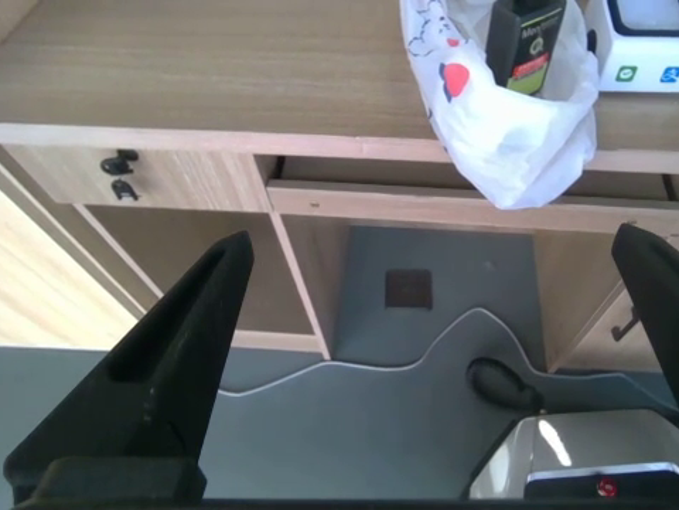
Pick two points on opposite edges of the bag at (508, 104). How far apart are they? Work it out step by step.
Actual span: about 14.5 cm
Opposite edges: (426, 104), (592, 104)
Span in the image = 592 - 426 = 166 px
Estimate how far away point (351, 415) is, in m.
1.00
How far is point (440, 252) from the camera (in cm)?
122.2
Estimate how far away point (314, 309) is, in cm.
86.4
